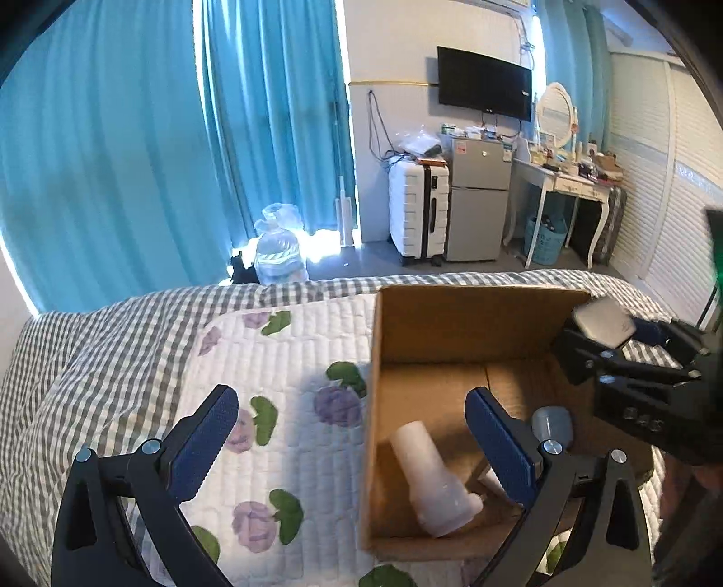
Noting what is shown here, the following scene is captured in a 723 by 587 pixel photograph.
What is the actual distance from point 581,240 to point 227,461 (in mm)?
2592

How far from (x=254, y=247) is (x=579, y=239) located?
2463mm

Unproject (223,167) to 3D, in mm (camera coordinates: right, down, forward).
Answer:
(-878, -977, 1597)

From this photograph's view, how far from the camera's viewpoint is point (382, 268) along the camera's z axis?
1.769 m

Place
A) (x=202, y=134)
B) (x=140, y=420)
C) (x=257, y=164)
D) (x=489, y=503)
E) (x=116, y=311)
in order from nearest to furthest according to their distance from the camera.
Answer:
1. (x=489, y=503)
2. (x=140, y=420)
3. (x=116, y=311)
4. (x=202, y=134)
5. (x=257, y=164)

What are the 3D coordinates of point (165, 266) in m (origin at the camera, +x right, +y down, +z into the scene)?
(-0.855, -0.194, 1.067)

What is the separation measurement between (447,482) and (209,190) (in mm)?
1876

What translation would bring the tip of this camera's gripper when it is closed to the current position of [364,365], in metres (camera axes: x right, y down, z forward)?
(0.015, 0.026, 0.160)

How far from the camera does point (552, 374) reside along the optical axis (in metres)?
0.249

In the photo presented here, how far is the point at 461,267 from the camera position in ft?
5.538

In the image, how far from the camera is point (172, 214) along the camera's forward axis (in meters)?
1.113

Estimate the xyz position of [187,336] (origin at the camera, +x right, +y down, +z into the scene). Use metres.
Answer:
(-0.208, 0.036, 0.311)

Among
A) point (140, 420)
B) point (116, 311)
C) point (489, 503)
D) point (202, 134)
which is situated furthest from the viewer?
point (202, 134)

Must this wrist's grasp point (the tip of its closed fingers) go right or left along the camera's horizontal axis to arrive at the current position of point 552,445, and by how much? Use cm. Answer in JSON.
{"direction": "right", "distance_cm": 6.3}

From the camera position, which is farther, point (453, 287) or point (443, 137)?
point (443, 137)

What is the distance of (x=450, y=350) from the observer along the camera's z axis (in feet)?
0.857

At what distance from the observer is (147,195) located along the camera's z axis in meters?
0.902

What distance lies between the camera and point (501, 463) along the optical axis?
0.071 meters

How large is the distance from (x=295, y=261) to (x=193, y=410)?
122.9cm

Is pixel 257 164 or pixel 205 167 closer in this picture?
pixel 205 167

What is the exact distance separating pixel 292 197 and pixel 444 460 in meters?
1.972

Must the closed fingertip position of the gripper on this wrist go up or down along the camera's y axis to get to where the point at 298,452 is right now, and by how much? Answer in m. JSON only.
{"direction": "down", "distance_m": 0.096}

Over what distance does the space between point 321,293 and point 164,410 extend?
0.817 feet

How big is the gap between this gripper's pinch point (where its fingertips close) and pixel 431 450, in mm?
124

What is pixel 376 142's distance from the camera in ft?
5.213

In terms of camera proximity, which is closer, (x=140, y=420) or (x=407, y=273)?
(x=140, y=420)

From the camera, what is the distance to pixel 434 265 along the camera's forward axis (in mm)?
1707
